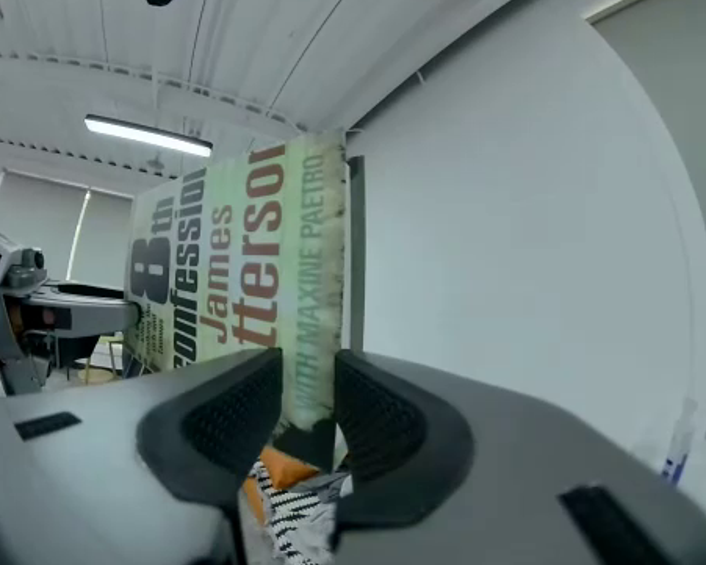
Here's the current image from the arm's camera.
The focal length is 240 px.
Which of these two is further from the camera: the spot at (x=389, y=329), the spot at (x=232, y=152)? the spot at (x=232, y=152)
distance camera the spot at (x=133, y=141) roughly 6 feet
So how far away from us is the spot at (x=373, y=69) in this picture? roughly 4 feet
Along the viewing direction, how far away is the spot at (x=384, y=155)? roughly 5 feet
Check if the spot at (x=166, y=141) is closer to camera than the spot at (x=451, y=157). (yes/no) no
